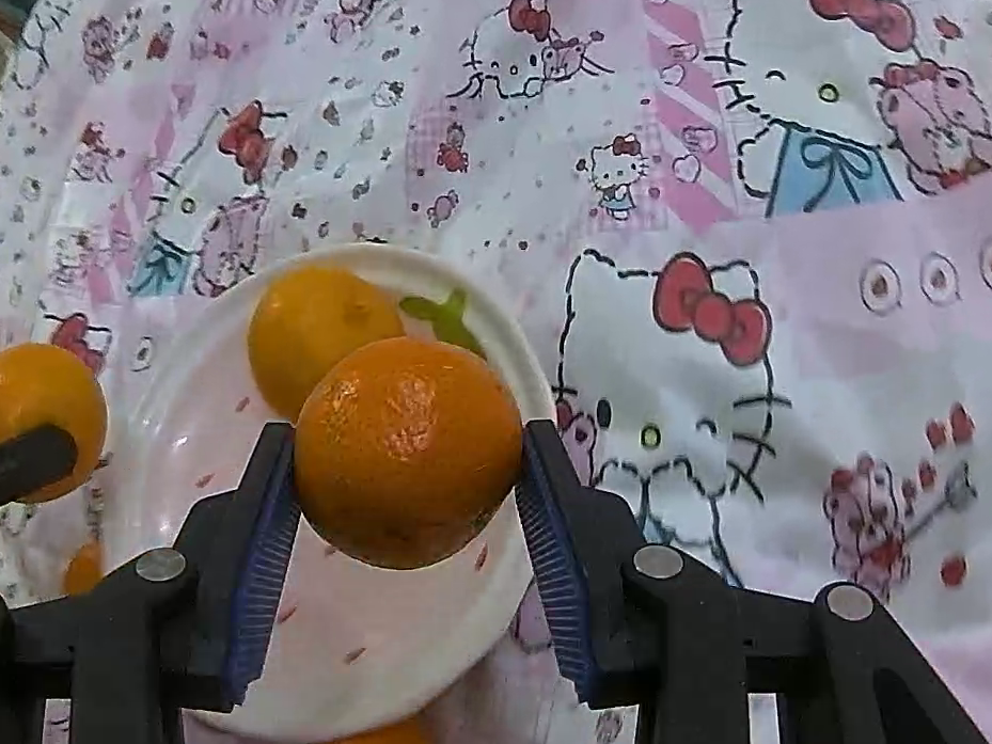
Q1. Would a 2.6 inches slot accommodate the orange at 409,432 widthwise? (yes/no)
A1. yes

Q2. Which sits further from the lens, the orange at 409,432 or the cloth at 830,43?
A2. The cloth, by depth.

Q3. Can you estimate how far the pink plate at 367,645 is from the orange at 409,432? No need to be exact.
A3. That's roughly 6 inches.

